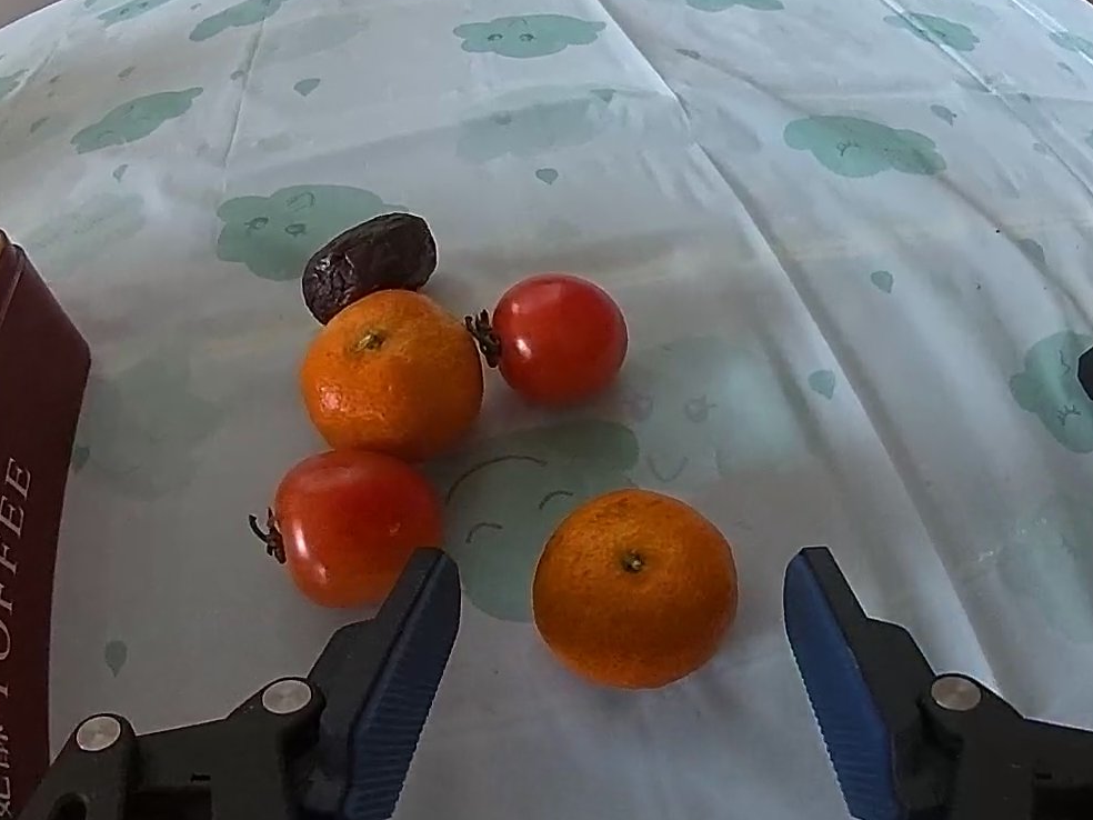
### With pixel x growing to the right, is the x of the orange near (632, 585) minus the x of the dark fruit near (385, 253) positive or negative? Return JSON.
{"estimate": "positive"}

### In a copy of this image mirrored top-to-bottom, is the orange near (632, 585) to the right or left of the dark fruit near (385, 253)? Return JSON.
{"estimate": "right"}

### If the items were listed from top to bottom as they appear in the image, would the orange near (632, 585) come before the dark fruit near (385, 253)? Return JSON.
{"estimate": "no"}

